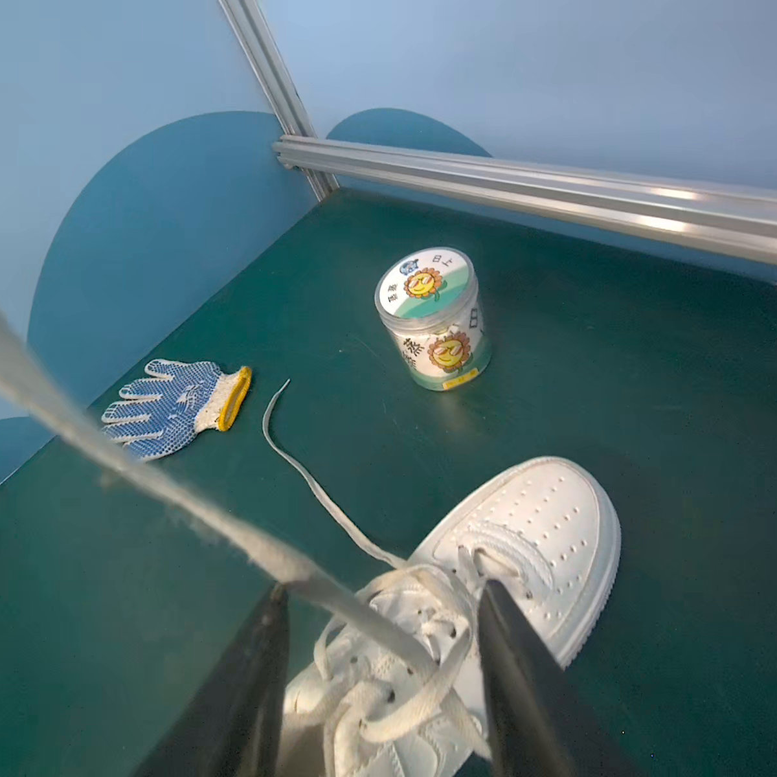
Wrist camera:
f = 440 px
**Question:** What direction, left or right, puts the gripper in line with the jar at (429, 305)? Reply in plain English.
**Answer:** With respect to the fingers, the jar at (429, 305) is located on the right.

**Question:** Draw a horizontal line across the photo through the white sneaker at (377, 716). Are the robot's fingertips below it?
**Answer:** No.

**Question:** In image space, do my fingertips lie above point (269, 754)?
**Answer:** Yes.

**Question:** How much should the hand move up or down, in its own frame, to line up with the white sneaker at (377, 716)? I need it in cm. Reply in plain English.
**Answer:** The TCP, moving up or down in gripper coordinates to center on the white sneaker at (377, 716), needs to go 11.0 cm down.

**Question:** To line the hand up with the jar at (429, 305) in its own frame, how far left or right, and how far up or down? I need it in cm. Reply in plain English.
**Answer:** Aligning the claw with the jar at (429, 305) in the gripper's own frame takes 4.4 cm right and 3.0 cm down.

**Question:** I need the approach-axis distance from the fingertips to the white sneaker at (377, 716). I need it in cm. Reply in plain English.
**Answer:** The fingertips would draw even with the white sneaker at (377, 716) after a forward move of 3.2 cm.

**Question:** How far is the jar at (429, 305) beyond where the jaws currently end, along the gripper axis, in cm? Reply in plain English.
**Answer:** To be level with the jar at (429, 305), the gripper must still advance 25.0 cm.

